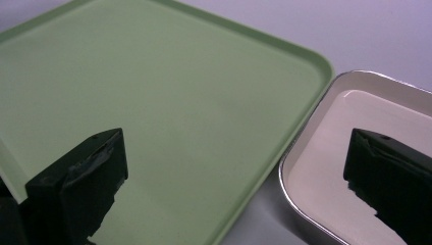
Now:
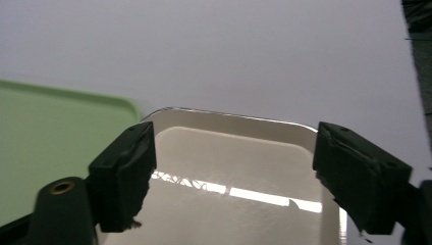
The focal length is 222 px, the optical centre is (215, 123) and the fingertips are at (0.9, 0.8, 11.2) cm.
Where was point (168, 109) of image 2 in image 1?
[359, 71]
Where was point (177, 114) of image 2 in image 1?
[366, 77]
